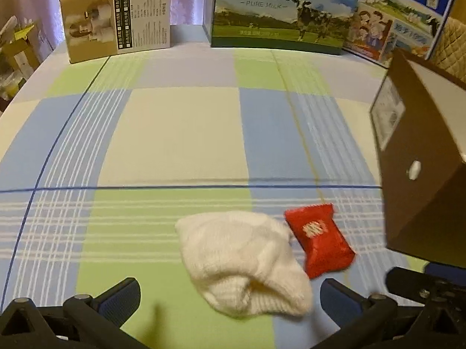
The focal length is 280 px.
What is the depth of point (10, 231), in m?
0.201
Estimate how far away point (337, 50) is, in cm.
46.9
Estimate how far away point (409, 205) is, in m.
0.205
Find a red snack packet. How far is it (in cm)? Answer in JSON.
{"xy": [326, 247], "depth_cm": 20.6}
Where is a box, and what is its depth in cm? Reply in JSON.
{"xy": [108, 15], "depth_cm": 32.5}
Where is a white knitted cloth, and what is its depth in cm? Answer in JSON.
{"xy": [239, 261], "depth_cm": 15.6}
